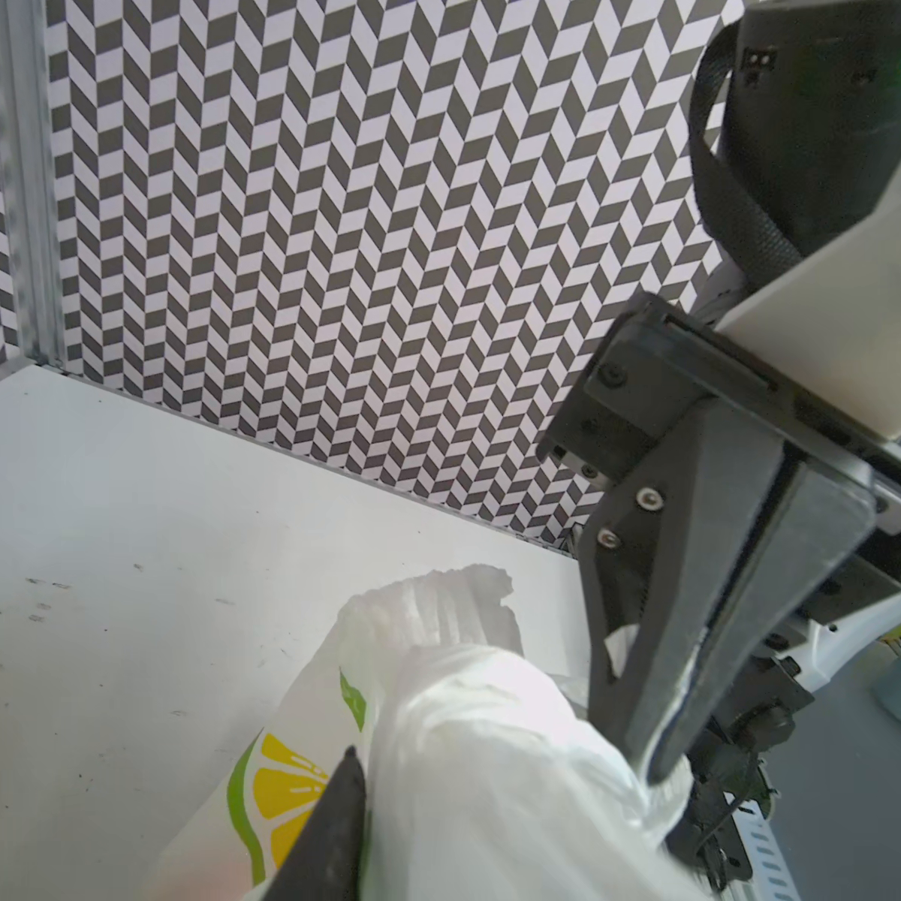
Q1. Give the lateral move that would center the gripper on the white bag at x=510, y=809.
A1. 0.013 metres to the right

